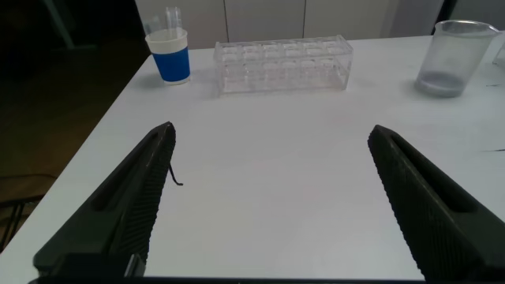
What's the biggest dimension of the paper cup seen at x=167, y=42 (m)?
~0.102 m.
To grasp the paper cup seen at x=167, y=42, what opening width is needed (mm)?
~64 mm.
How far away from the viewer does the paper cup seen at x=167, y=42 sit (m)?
~0.462 m.
